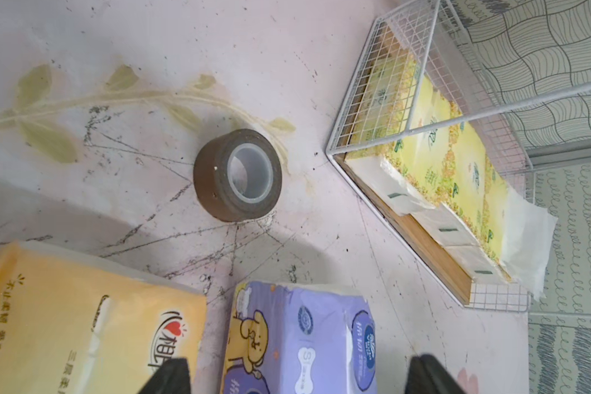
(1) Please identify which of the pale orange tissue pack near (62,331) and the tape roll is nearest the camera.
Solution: I'd say the pale orange tissue pack.
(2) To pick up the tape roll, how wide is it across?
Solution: That'd be about 5.9 centimetres.
